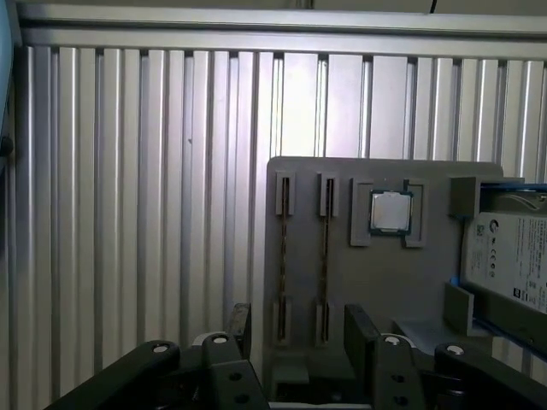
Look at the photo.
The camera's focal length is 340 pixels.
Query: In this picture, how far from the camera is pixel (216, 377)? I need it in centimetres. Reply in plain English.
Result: In camera coordinates, pixel (216, 377) has a depth of 8.6 centimetres.
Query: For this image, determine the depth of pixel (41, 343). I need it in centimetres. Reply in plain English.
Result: The distance from the camera to pixel (41, 343) is 31.0 centimetres.
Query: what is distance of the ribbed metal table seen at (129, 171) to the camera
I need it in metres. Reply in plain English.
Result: The ribbed metal table seen at (129, 171) appears at a camera distance of 0.301 metres.
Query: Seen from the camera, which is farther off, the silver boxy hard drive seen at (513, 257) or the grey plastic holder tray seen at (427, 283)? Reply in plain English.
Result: Checking the silver boxy hard drive seen at (513, 257) against the grey plastic holder tray seen at (427, 283), the farther from the camera turns out to be the grey plastic holder tray.
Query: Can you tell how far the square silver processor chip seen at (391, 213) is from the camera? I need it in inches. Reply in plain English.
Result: Relative to the camera, the square silver processor chip seen at (391, 213) sits at a depth of 11.1 inches.
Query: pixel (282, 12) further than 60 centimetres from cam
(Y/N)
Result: N
